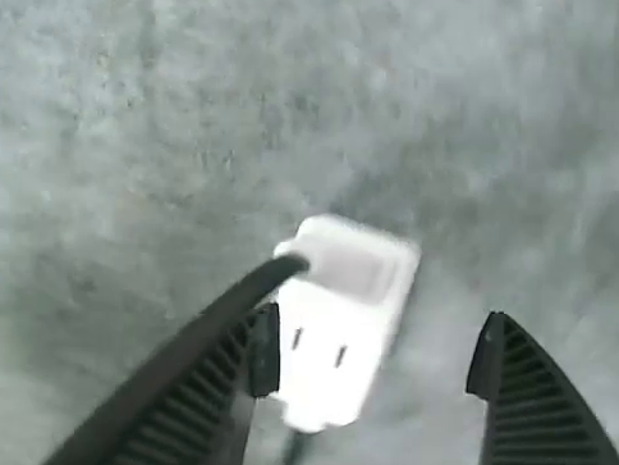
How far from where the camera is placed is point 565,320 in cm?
15.7

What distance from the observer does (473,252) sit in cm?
16.1

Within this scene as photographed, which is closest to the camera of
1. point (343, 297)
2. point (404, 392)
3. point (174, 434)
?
point (174, 434)

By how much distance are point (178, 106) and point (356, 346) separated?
90mm

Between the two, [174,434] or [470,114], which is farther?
[470,114]

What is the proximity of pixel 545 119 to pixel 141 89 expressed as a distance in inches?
4.66

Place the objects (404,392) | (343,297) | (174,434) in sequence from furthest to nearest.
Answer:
(404,392)
(343,297)
(174,434)

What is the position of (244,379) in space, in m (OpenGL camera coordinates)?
(-0.012, -0.028, -0.110)

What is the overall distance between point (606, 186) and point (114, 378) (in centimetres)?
16.1

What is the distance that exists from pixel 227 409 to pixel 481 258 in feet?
0.296

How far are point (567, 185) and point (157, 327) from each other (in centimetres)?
13.1

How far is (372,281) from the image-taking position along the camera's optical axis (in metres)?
0.150

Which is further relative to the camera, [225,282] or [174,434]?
[225,282]

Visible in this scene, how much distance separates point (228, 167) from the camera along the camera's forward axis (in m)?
0.176

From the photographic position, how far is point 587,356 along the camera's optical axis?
0.515ft

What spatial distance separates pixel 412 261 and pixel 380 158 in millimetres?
32

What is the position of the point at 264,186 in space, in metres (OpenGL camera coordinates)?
(-0.014, 0.014, -0.174)

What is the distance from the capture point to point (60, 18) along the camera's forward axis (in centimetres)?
18.4

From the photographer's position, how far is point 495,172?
157 mm

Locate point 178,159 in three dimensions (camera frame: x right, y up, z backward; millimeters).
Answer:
(-41, 23, -180)

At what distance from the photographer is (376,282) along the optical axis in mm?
150

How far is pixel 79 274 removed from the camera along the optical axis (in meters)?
0.196

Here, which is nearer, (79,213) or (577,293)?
(577,293)
